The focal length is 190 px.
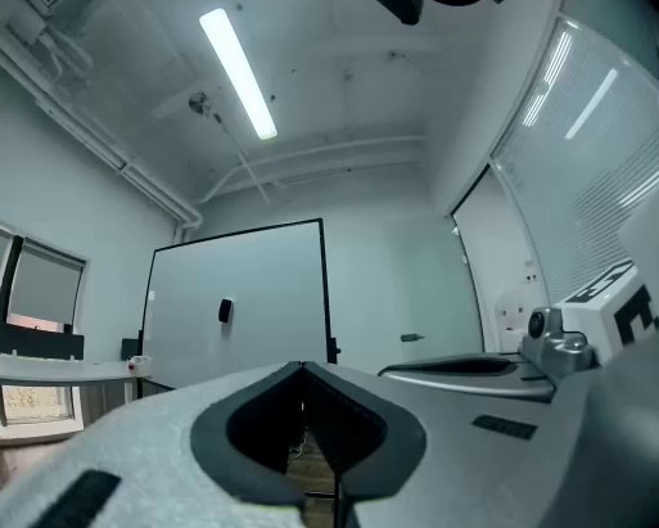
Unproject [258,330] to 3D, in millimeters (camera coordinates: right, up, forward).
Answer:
(-304, -294, 781)

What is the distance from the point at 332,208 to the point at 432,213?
1.254 metres

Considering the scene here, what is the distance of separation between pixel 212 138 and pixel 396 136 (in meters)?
2.314

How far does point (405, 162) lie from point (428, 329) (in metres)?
2.172

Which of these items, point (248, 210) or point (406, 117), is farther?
point (248, 210)

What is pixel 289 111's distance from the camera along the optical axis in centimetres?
186.0

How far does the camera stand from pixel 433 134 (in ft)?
6.558

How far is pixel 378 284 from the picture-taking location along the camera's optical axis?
6.865ft

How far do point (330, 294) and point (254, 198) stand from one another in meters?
1.787

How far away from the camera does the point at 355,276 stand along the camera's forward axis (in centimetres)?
214.0

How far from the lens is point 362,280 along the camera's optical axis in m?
2.121

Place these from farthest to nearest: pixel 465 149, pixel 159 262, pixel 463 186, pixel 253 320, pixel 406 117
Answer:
pixel 406 117, pixel 463 186, pixel 465 149, pixel 159 262, pixel 253 320

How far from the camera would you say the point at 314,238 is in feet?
2.922

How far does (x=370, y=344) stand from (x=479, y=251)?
4.863ft

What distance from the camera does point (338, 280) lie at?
2.146 meters

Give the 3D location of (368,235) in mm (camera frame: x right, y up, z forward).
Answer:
(455, 331, 2276)

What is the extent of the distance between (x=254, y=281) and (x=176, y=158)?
8.510 ft

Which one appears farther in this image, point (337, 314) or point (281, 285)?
point (337, 314)

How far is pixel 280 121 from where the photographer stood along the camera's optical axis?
196.3cm

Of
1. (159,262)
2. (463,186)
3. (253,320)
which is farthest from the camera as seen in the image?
(463,186)

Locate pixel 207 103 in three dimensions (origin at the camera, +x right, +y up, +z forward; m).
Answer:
(-0.913, 1.295, 1.091)

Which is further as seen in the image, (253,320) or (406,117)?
(406,117)

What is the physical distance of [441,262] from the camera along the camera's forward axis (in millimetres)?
2097
